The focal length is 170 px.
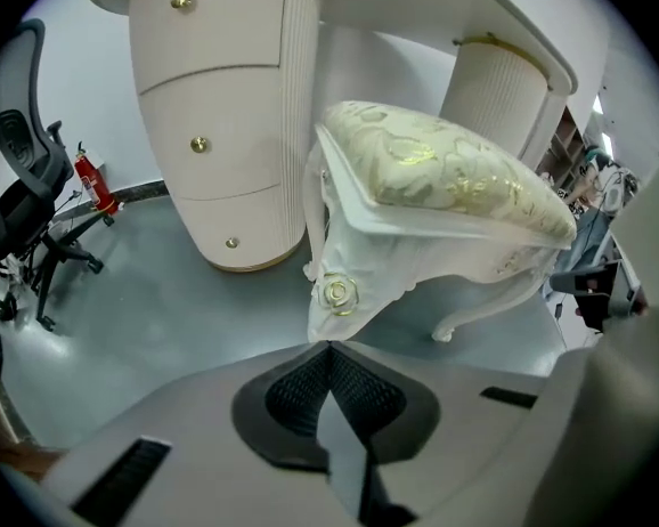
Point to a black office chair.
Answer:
[17, 199]

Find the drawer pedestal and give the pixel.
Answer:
(217,119)

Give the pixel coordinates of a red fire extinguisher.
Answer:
(95, 185)

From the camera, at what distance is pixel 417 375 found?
66 millimetres

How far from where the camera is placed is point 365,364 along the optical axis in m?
0.079

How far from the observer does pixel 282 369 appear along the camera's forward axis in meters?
0.074

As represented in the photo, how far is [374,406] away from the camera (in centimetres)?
6.9

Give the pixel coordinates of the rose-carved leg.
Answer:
[336, 297]
